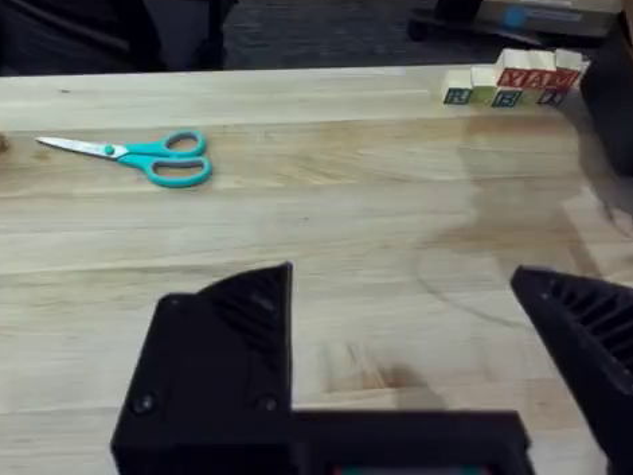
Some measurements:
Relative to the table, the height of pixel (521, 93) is 2 cm.
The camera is 48 cm above the table.
